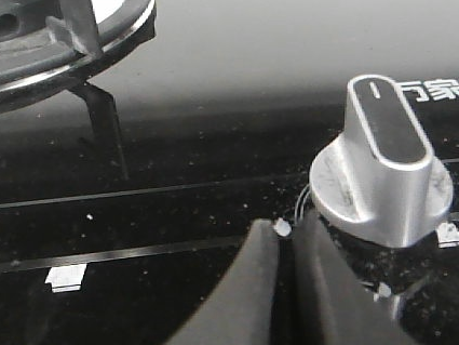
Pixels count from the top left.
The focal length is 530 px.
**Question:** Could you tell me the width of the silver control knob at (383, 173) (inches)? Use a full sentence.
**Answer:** Side to side, the width of the silver control knob at (383, 173) is about 1.5in.

